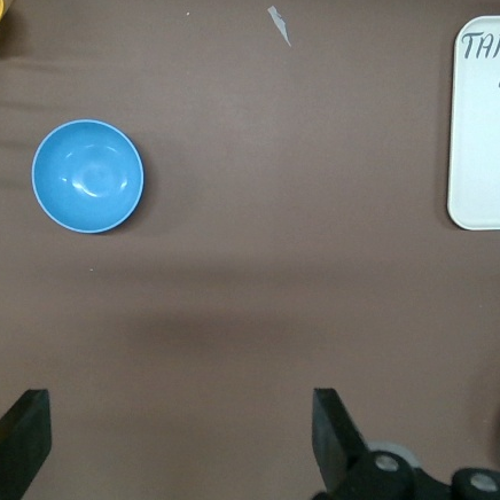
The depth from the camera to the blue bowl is 56.9 cm.
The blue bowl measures 13.2 cm across.
